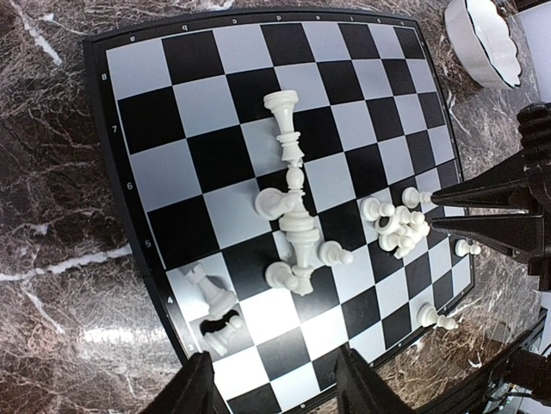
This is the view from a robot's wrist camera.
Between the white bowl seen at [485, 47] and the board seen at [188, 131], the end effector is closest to the board.
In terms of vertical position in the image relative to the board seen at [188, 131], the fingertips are further down.
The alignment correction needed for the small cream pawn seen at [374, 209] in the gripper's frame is 0.066 m to the right and 0.011 m up.
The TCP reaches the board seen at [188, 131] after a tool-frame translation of 0.046 m to the left, 0.063 m up and 0.093 m forward.
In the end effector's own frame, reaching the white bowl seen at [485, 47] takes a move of 0.225 m to the right, 0.151 m up and 0.209 m forward.
